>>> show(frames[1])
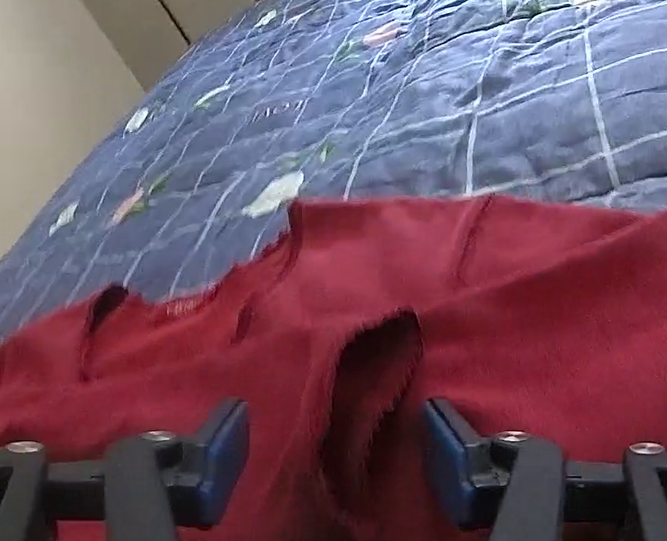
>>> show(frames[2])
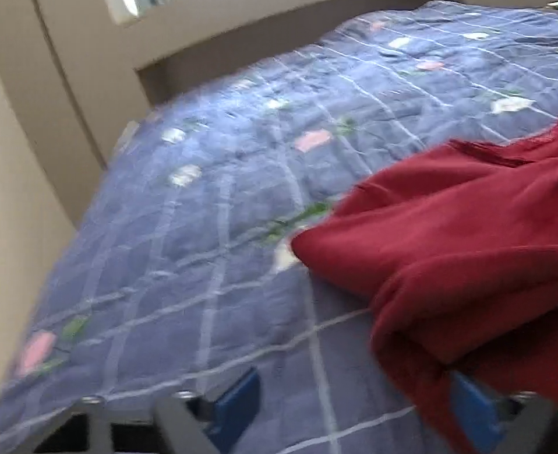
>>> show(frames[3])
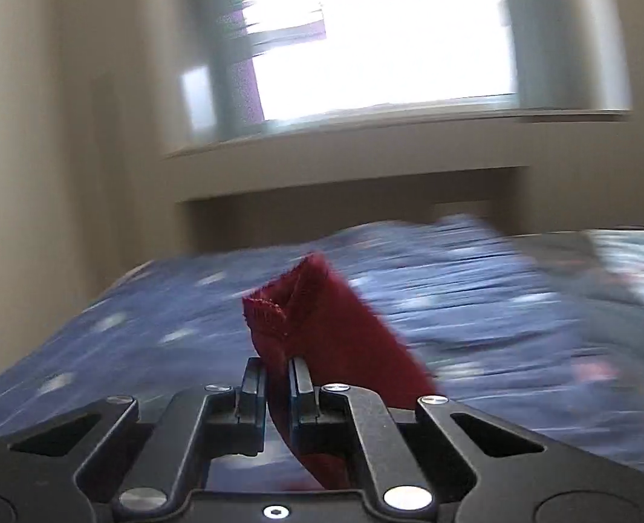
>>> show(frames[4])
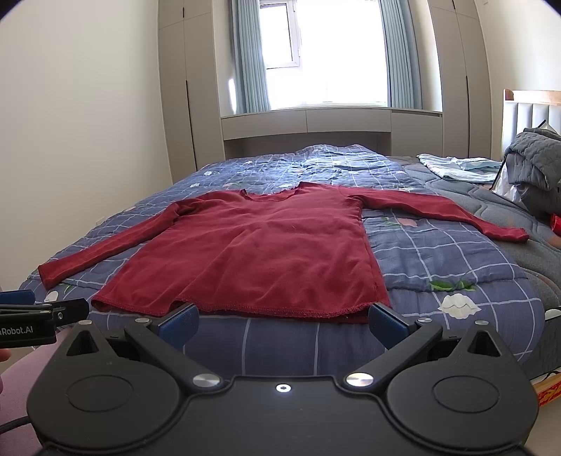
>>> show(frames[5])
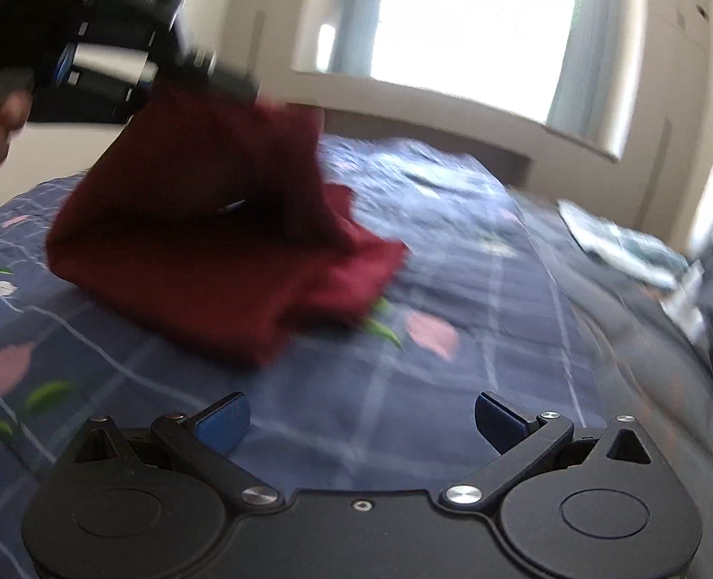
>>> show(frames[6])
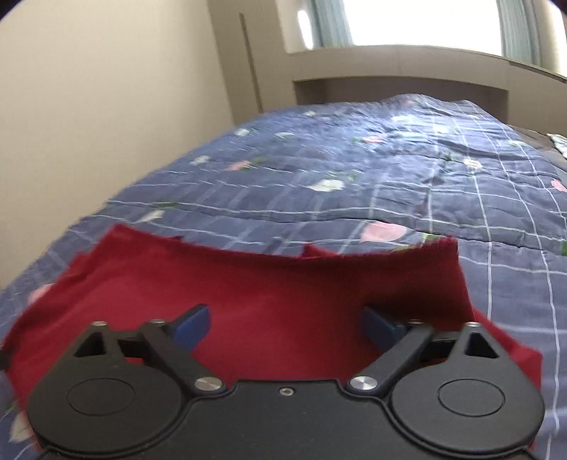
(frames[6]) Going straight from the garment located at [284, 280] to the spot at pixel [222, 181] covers 342 millimeters.
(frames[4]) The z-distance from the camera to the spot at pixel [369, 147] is 2059 millimeters.
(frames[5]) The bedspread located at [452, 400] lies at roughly 160 millimeters from the camera.
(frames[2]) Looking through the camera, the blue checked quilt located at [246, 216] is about 400 millimeters away.
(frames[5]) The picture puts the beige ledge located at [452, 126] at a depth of 1613 millimeters.
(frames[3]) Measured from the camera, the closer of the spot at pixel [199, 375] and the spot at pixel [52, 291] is the spot at pixel [199, 375].
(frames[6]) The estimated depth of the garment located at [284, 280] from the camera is 163 millimeters.
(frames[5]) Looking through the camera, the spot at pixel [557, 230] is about 779 millimeters away.
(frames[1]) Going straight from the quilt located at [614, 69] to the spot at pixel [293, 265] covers 195 millimeters.
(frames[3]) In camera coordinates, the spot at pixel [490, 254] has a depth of 898 millimeters.
